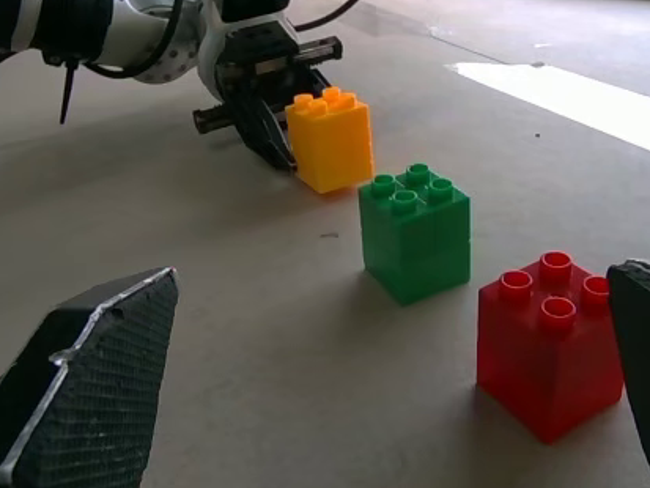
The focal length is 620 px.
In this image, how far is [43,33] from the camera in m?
0.369

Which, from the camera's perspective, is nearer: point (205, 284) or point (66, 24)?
point (205, 284)

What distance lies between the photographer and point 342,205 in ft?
0.994

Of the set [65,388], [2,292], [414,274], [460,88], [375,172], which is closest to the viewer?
[65,388]

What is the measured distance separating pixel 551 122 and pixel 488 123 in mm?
36

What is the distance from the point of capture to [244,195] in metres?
0.324

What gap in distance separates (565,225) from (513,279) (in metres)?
0.098

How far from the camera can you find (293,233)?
0.943 ft

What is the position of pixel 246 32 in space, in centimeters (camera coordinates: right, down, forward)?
(-4.6, -12.4, 35.9)

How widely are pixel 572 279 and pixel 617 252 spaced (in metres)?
0.080

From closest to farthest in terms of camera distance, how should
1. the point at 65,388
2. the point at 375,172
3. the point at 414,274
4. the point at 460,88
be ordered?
the point at 65,388 < the point at 414,274 < the point at 375,172 < the point at 460,88

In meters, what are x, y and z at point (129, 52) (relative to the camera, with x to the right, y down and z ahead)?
(-0.128, -0.126, 0.406)

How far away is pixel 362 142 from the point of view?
305 mm

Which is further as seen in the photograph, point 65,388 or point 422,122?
point 422,122

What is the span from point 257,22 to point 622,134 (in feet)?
0.708

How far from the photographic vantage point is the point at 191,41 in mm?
411

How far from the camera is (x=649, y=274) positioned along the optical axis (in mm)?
88

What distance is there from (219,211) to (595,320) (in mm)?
200

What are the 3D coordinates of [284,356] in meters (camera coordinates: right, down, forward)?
(-0.014, 0.039, 0.220)

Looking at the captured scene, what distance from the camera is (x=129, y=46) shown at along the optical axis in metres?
0.402

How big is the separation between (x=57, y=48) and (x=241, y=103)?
0.413ft

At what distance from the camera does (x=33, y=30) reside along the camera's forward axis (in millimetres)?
363

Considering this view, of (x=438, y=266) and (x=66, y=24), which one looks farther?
(x=66, y=24)
